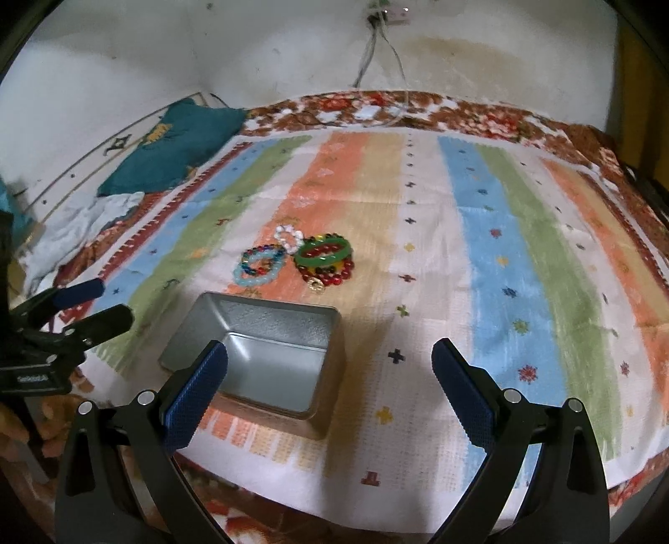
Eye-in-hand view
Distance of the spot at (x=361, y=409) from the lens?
Maybe 19.4 cm.
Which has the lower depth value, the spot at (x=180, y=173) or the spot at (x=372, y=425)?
Should be the spot at (x=372, y=425).
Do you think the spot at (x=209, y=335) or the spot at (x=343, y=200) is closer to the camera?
the spot at (x=209, y=335)
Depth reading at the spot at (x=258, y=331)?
Looks like 25.7 cm.
